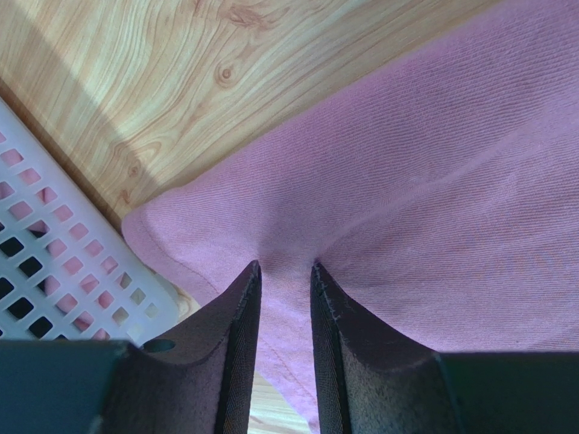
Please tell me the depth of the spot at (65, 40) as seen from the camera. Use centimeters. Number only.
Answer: 14
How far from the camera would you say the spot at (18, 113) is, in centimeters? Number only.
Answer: 19
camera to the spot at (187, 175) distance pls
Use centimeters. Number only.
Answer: 15
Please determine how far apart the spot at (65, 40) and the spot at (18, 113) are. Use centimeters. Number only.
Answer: 7
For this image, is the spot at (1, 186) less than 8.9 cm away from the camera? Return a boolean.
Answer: False
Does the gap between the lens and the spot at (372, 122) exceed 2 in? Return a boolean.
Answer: True
